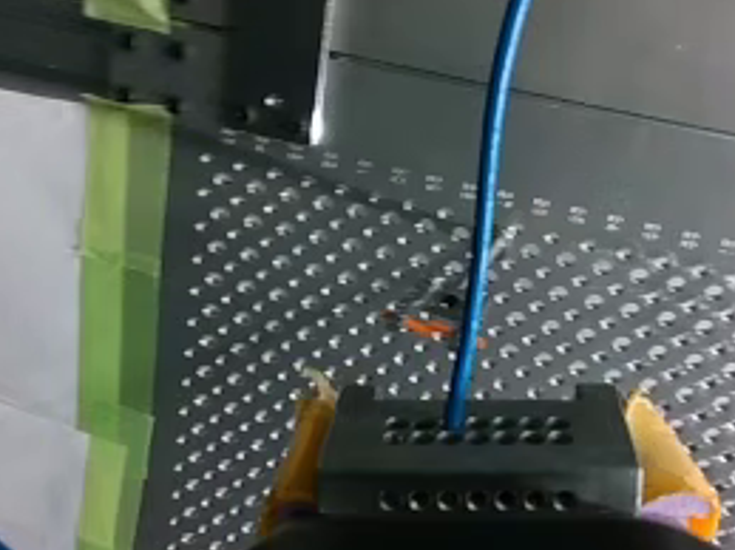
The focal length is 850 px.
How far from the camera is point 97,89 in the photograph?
51.3cm

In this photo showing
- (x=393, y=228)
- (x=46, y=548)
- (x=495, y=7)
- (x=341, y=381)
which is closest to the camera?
(x=495, y=7)

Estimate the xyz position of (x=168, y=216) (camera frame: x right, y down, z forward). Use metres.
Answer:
(-0.115, -0.034, 0.518)

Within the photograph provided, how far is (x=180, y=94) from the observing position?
1.629 ft

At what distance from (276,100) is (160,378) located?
192 mm

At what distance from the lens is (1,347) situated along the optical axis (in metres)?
0.577

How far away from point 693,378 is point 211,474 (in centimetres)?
30.4

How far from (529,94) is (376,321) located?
154 mm

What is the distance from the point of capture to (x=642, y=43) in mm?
418

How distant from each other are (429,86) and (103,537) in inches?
14.67

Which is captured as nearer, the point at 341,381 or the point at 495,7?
the point at 495,7

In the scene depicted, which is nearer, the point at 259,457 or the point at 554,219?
the point at 554,219

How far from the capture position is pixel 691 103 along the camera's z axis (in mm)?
418

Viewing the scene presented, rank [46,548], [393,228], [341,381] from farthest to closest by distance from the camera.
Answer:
[46,548]
[341,381]
[393,228]

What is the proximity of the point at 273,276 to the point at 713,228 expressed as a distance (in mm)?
248

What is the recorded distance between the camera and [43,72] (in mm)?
520

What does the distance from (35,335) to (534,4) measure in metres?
0.367

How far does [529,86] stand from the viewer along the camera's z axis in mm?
439

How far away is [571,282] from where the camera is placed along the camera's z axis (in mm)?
457

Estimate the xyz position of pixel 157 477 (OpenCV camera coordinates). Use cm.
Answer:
(-13.5, 13.1, 56.7)

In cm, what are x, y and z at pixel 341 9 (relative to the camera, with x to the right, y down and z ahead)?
(-1.3, -13.9, 45.9)

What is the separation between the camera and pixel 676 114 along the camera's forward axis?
1.383 feet

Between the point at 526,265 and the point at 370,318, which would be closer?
the point at 526,265
